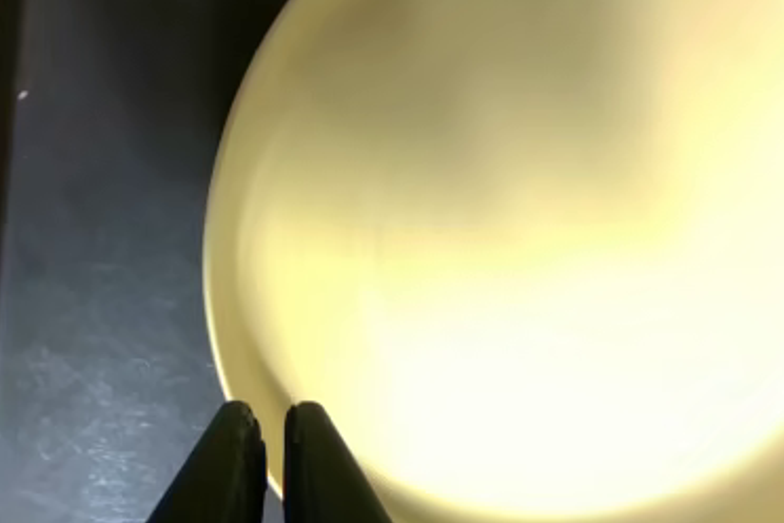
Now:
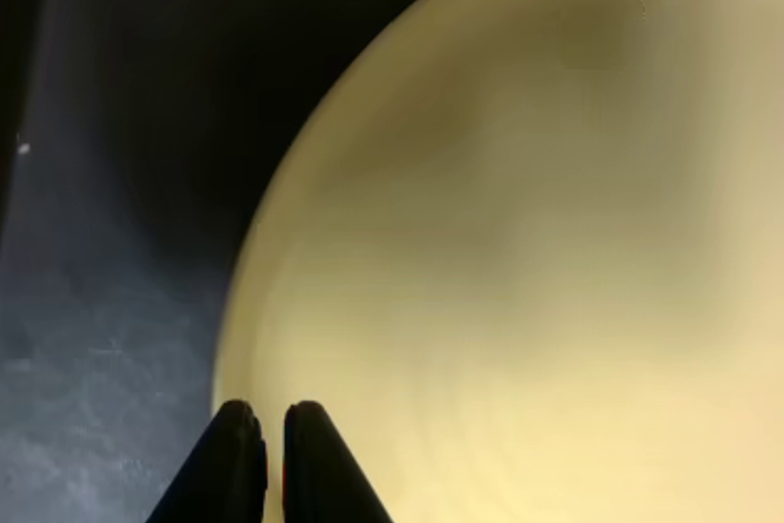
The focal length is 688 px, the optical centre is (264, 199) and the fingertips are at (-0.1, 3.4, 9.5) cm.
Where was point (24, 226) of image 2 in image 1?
[29, 161]
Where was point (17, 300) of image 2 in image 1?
[29, 227]
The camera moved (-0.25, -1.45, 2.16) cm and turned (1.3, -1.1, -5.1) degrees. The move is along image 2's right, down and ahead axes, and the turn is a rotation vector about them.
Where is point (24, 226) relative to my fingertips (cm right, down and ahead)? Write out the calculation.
In image 1: (29, 161)
Lens distortion: small
With the camera's turn undone = (29, 161) rotated by (-1.3, 1.1, 5.1) degrees = (48, 157)
Parallax in y = 157 - 226 = -69 px
Pixels from centre = 157 - 199 = -42 px
Depth = (focal length × move down - pixels from centre × move ahead) / parallax = (688 × (-1.45) - (-42) × 2.16) / (-69) = (-997.6 - (-90.72)) / (-69) = -906.88 / (-69) = 13.1 cm
Right of the camera = (x - centre x) × depth / focal length = (24 - 264) × 13.1 / 688 = -4.6 cm
Down from the camera = (y - centre y) × depth / focal length = (226 - 199) × 13.1 / 688 = 0.5 cm
Offset = (right, down, depth) - fingertips = (-4.6, 0.5, 13.1) - (-0.1, 3.4, 9.5) = (-4.5, -2.9, 3.6) cm
Would the fingertips close on that exact spot? no
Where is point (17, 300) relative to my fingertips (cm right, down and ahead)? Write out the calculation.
In image 1: (29, 227)
Lens distortion: small
With the camera's turn undone = (29, 227) rotated by (-1.3, 1.1, 5.1) degrees = (41, 222)
Parallax in y = 222 - 300 = -78 px
Pixels from centre = 222 - 199 = 23 px
Depth = (focal length × move down - pixels from centre × move ahead) / parallax = (688 × (-1.45) - 23 × 2.16) / (-78) = (-997.6 - 49.68) / (-78) = -1047.28 / (-78) = 13.4 cm
Right of the camera = (x - centre x) × depth / focal length = (17 - 264) × 13.4 / 688 = -4.8 cm
Down from the camera = (y - centre y) × depth / focal length = (300 - 199) × 13.4 / 688 = 2.0 cm
Offset = (right, down, depth) - fingertips = (-4.8, 2.0, 13.4) - (-0.1, 3.4, 9.5) = (-4.7, -1.4, 3.9) cm
Would the fingertips close on that exact spot? no
